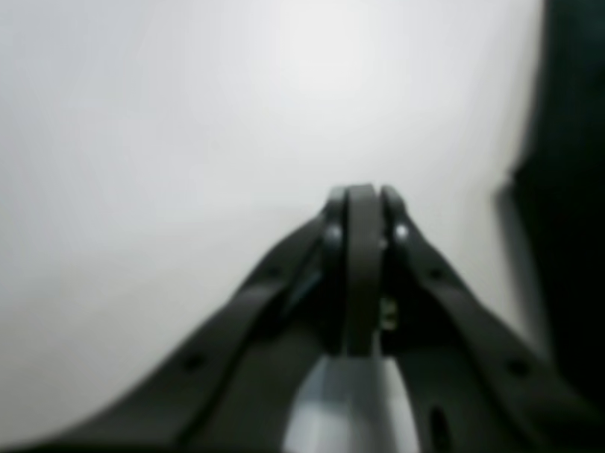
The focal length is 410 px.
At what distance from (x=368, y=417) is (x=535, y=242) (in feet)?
0.239

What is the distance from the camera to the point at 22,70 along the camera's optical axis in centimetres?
12.0

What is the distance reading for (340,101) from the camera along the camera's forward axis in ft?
0.399

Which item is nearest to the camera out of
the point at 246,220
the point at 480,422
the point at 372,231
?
the point at 480,422

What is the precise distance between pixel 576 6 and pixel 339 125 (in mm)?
90

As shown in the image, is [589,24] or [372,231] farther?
[589,24]

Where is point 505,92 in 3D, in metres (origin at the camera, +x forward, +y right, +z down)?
(0.124, 0.065, -0.043)

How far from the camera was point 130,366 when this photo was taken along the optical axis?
112 millimetres

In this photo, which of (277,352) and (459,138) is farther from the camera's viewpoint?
(459,138)

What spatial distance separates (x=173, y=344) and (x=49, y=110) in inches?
2.81

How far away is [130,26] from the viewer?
12.2 centimetres

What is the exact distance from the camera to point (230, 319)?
0.236 ft

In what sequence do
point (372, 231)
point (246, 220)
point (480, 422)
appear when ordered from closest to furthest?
1. point (480, 422)
2. point (372, 231)
3. point (246, 220)

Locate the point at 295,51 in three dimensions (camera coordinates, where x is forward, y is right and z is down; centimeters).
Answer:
(12.3, -0.1, -5.2)

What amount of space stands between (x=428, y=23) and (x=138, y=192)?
10.1 centimetres

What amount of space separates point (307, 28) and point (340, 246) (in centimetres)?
7.0

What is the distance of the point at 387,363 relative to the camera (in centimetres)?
11.3

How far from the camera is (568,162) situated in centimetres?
11.1

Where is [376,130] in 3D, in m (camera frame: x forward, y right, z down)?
(0.121, 0.023, -0.029)

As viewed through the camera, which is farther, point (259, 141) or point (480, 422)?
point (259, 141)

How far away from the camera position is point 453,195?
120mm

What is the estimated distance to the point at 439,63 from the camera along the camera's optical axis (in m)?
0.124
